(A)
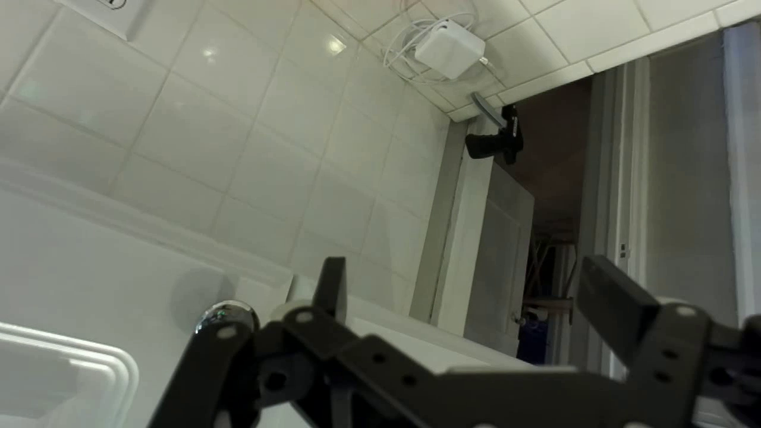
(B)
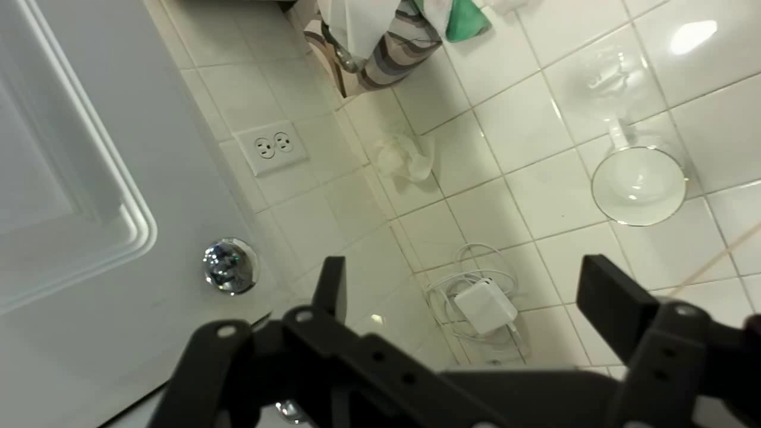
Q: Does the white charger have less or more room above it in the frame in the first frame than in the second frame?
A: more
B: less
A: B
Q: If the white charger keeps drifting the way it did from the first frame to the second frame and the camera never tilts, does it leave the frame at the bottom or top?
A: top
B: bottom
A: B
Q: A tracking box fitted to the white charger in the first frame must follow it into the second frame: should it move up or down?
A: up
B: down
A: B
